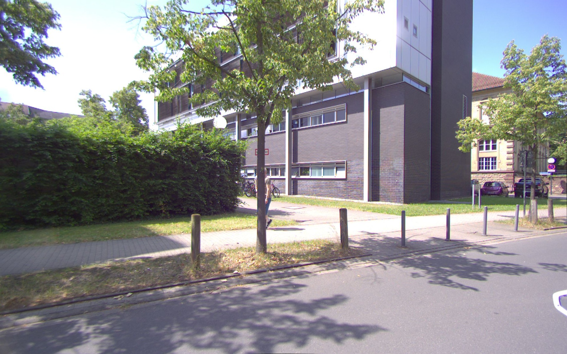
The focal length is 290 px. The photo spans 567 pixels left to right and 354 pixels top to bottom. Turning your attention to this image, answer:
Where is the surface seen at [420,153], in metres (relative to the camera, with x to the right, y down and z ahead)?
(8.87, -1.64, 19.16)

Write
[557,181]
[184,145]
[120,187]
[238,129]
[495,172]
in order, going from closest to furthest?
[120,187] < [184,145] < [238,129] < [557,181] < [495,172]

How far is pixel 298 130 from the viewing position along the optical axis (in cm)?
2337

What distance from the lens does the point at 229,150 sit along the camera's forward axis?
1180 cm

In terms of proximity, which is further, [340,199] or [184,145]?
[340,199]

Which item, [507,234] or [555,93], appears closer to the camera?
[507,234]

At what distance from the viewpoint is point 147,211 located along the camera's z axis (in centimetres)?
1001

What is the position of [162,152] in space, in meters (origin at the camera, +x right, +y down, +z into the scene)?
(-4.19, -0.89, 9.92)

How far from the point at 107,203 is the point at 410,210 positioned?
37.4ft

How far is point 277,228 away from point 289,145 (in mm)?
15993

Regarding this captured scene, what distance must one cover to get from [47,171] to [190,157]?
4347 millimetres

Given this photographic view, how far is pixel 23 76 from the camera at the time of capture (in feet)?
14.4

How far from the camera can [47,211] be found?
902 cm

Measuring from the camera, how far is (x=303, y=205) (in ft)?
45.6

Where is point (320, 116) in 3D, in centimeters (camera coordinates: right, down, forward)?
(261, -447, 2174)

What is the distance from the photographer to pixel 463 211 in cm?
1252

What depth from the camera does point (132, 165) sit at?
964 cm

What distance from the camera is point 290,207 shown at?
13231 mm

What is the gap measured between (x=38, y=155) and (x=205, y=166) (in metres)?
4.89

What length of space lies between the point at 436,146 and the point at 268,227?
711 inches

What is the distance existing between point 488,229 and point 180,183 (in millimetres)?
10091

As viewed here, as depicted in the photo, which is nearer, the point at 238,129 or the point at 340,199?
the point at 340,199

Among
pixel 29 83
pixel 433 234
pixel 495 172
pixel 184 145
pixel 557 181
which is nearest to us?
pixel 29 83
